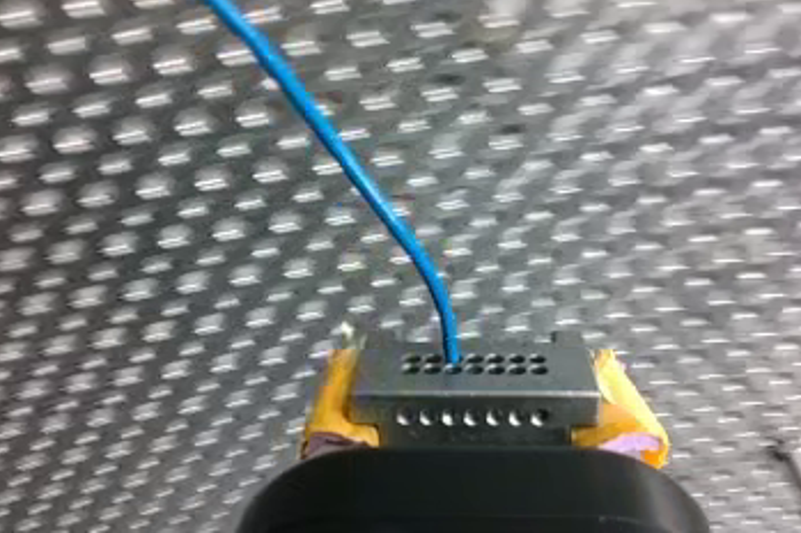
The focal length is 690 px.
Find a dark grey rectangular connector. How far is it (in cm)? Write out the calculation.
Pixel: (512, 398)
Opposite edges: (354, 389), (597, 389)
Apparent span = 597 - 354 = 243 px
Actual span: about 4.3 cm
Distance = focal length * actual span / apparent span = 690 * 4.3 / 243 = 12.2 cm
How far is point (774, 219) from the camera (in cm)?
25.6
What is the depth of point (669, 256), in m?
0.26
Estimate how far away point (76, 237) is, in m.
0.25
